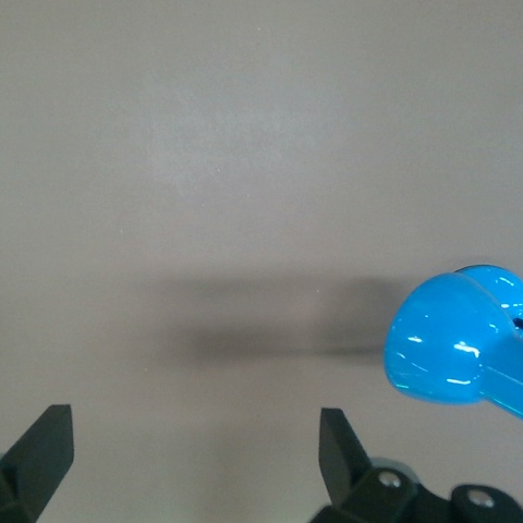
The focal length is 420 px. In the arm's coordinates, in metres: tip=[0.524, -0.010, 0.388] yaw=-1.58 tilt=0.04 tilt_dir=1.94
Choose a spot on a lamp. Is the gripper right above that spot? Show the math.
Lamp: at (457, 348)
Spot straight below the gripper: (229, 269)
Gap right in the image ≈ 0.177 m
Gap up in the image ≈ -0.025 m
Image right, in the arm's axes = (cos(yaw), sin(yaw)) = (cos(-1.58), sin(-1.58)) = (-0.009, -1.000)
Image up, in the arm's axes = (-sin(yaw), cos(yaw)) = (1.000, -0.009)
Move = gap right × image right + gap up × image up = 0.177 × (-0.009, -1.000) + (-0.025) × (1.000, -0.009) = (-0.027, -0.177) m
New position = tip + move = (0.524, -0.010) + (-0.027, -0.177) = (0.497, -0.187) m
Length of the move = √((-0.027)² + (-0.177)²) = 0.179 m
Lined up (within 0.02 m)? 0.179 ≥ 0.02, so no
